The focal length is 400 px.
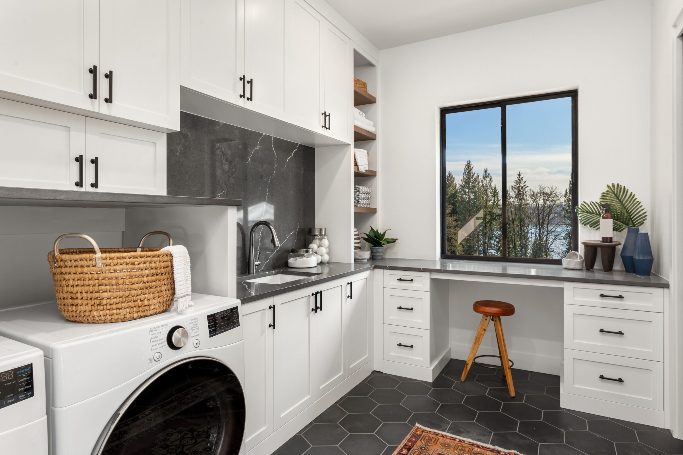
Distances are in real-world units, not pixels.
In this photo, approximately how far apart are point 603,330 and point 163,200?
2.47 m

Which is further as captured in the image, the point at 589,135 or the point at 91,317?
the point at 589,135

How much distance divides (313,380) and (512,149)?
2.38 metres

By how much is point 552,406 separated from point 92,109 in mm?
2884

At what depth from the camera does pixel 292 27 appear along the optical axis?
8.33 ft

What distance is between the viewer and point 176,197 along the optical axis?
1.46 metres

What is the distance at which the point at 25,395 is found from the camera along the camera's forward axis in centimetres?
90

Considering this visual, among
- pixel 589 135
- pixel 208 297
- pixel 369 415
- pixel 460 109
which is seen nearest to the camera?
pixel 208 297

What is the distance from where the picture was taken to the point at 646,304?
2.24 metres

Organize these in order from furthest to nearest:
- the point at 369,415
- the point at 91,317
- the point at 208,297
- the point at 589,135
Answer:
the point at 589,135 → the point at 369,415 → the point at 208,297 → the point at 91,317

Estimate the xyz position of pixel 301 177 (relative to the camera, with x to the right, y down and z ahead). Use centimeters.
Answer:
(-32, -40, 324)

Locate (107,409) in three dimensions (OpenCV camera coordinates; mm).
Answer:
(-612, 475, 1060)

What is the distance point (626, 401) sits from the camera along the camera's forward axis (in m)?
2.29

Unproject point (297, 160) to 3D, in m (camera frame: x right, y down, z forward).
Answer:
(-0.35, -0.53, 3.19)

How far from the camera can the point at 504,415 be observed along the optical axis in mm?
2359

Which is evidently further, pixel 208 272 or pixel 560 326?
pixel 560 326

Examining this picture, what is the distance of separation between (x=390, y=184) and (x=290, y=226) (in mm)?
1075

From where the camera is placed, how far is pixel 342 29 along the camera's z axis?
308cm

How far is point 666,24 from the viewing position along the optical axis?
2.22m

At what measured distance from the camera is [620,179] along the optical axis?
9.14 feet

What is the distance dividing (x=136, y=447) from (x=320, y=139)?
2311 millimetres

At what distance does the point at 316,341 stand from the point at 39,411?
1545 mm

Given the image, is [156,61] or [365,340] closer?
[156,61]
